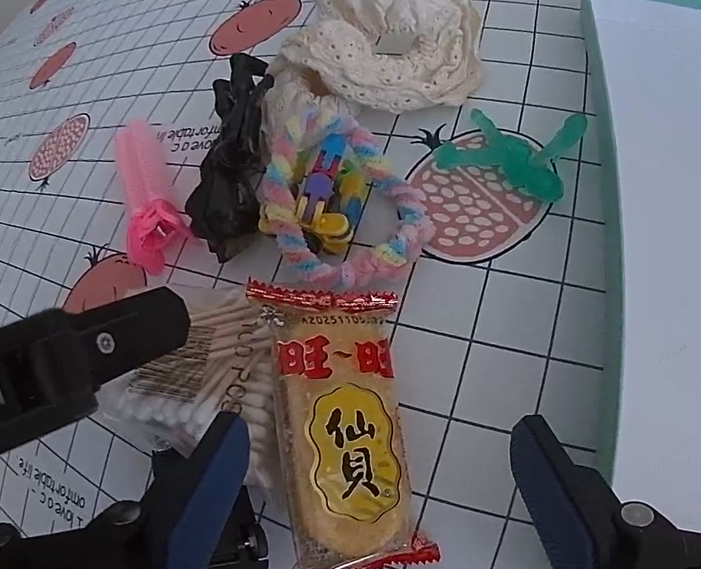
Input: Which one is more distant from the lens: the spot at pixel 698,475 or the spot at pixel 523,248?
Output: the spot at pixel 523,248
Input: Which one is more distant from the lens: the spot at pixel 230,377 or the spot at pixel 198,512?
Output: the spot at pixel 230,377
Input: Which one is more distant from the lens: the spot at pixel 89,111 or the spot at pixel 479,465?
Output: the spot at pixel 89,111
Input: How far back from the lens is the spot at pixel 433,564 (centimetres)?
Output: approx. 13.9 centimetres
